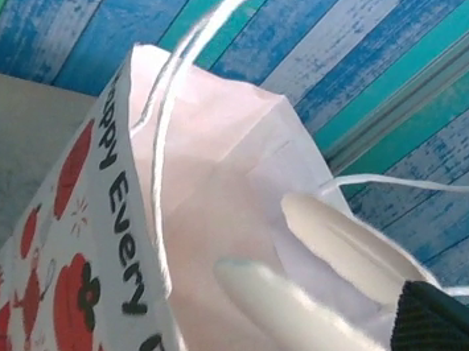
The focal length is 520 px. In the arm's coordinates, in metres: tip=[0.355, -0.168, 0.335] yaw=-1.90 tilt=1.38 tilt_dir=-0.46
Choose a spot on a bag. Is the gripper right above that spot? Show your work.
Bag: pixel (122, 347)
Going straight down, the gripper lands: below the image
Error right in the image: about 0.042 m
Error up in the image: about 0.048 m
Image right, in the arm's axes = (cos(yaw), sin(yaw)) = (cos(-1.90), sin(-1.90)) = (-0.323, -0.946)
Image up, in the arm's axes = (-sin(yaw), cos(yaw)) = (0.946, -0.323)
Move = error right * image right + error up * image up = 0.042 * (-0.323, -0.946) + 0.048 * (0.946, -0.323) = (0.032, -0.055) m
Goal = tip + move = (0.355, -0.168) + (0.032, -0.055) = (0.387, -0.223) m
Distance to move = sqrt(0.032^2 + (-0.055)^2) = 0.064 m
Lined up (within 0.02 m)? 0.064 >= 0.02, so no
